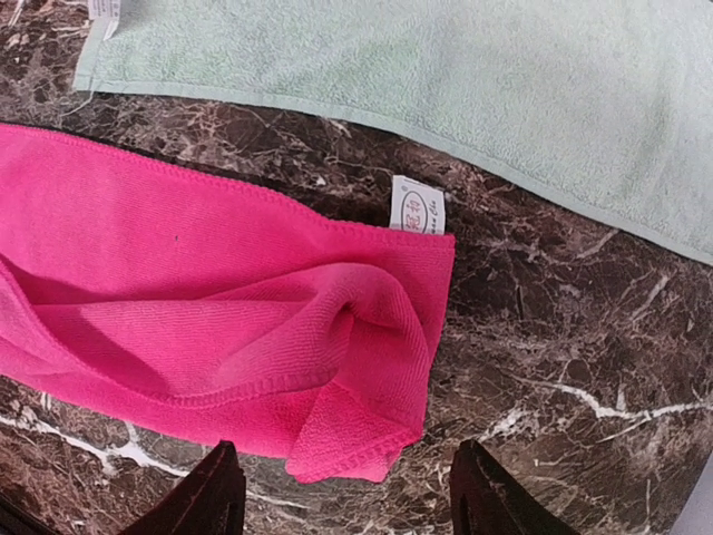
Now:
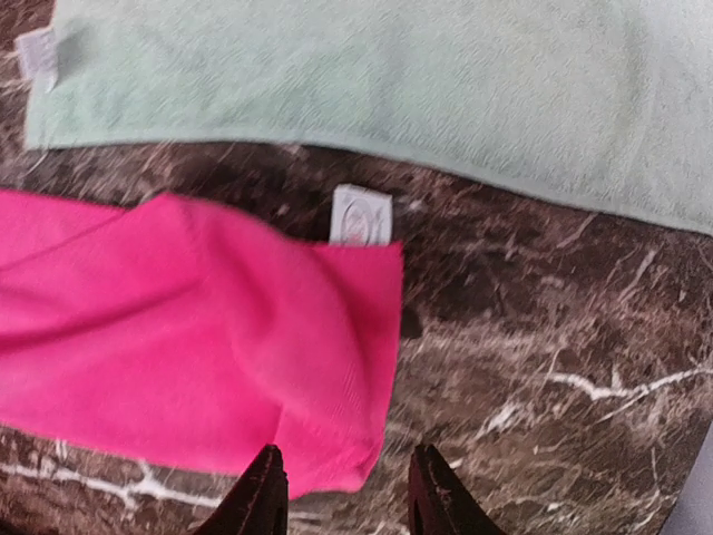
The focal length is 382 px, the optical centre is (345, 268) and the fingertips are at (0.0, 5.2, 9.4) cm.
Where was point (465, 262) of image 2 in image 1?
[489, 257]
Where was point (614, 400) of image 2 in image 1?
[617, 421]
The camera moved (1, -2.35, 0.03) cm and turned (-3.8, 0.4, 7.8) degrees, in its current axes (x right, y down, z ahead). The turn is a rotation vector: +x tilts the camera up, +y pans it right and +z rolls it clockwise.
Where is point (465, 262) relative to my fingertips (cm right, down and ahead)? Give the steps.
In image 1: (489, 257)
Lens distortion: small
With the camera's turn undone = (489, 257) rotated by (3.8, -0.4, -7.8) degrees = (482, 212)
Parallax in y = 212 - 262 = -50 px
Pixels from centre = 212 - 268 = -56 px
Depth = (focal length * move down - pixels from centre * move ahead) / parallax = (382 * (-2.35) - (-56) * 0.03) / (-50) = (-897.7 - (-1.68)) / (-50) = -896.02 / (-50) = 17.9 cm
Right of the camera ≈ 5.8 cm
Down from the camera ≈ -0.3 cm
From the fingertips = (right, down, depth) - fingertips = (5.8, -0.3, 17.9) - (0.0, 5.2, 9.4) = (5.8, -5.5, 8.5) cm
Is that point where the fingertips would close? no
